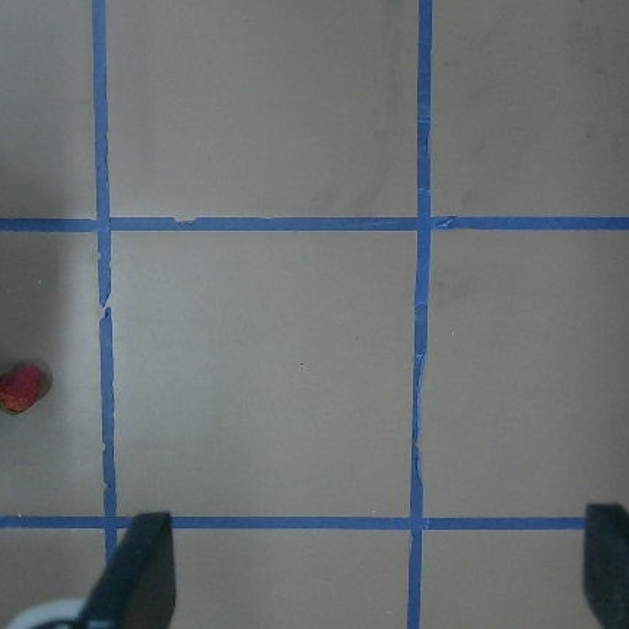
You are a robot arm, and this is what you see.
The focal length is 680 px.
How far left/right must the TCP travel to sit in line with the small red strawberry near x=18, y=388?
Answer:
Left by 24.2 centimetres
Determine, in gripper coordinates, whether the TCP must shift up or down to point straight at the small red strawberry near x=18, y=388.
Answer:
Down
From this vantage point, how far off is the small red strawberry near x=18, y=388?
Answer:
50.3 centimetres
